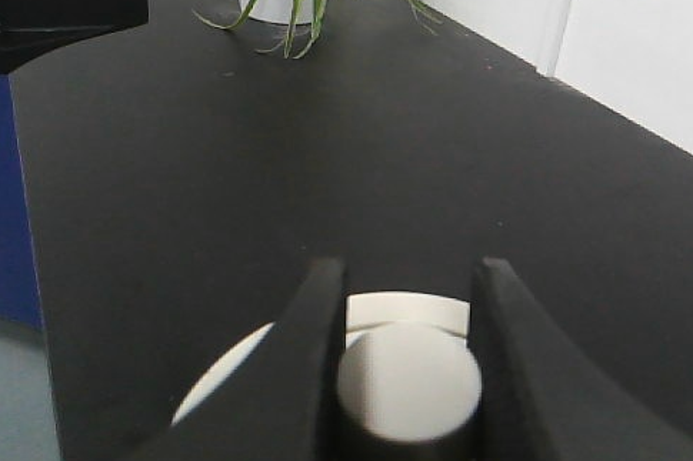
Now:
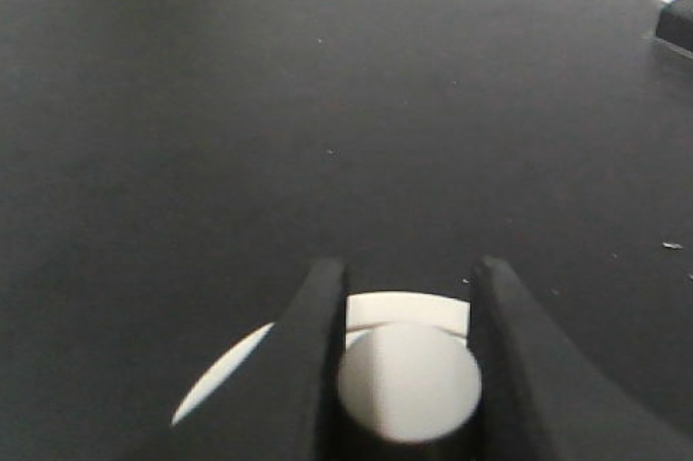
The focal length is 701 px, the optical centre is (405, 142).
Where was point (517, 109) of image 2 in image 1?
[666, 305]
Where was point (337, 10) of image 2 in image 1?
[501, 188]
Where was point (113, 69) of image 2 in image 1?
[369, 250]
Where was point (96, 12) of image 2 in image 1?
[329, 185]
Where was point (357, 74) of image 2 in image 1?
[541, 263]
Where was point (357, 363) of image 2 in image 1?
moved
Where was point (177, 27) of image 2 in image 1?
[393, 205]
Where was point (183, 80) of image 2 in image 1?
[422, 264]
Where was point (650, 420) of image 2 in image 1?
on the gripper
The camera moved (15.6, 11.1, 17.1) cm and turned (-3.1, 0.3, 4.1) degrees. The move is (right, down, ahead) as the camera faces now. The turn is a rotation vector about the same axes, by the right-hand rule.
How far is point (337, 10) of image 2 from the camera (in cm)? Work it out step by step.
Match in image 1: (501, 188)
Lens distortion: small
Corrected for the turn = (501, 188) rotated by (3.1, -0.3, -4.1) degrees = (499, 143)
Shift in x = 499 - 337 = 162 px
Pixels from centre = 499 - 405 = 94 px
Depth = (focal length × move right - pixels from centre × move ahead) / shift = (701 × 15.6 - 94 × 17.1) / 162 = (10935.6 - 1607.4) / 162 = 9328.2 / 162 = 57.6 cm
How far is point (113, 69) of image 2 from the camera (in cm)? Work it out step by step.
Match in image 1: (369, 250)
Lens distortion: small
Corrected for the turn = (369, 250) rotated by (3.1, -0.3, -4.1) degrees = (372, 214)
Shift in x = 372 - 113 = 259 px
Pixels from centre = 372 - 405 = -33 px
Depth = (focal length × move right - pixels from centre × move ahead) / shift = (701 × 15.6 - (-33) × 17.1) / 259 = (10935.6 - (-564.3)) / 259 = 11499.9 / 259 = 44.4 cm
